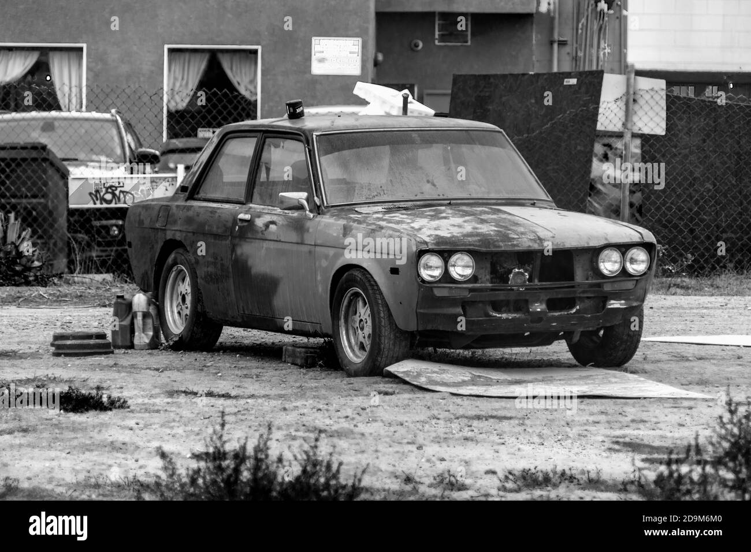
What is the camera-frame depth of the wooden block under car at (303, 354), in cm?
1695.3
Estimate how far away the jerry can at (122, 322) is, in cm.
1903.1
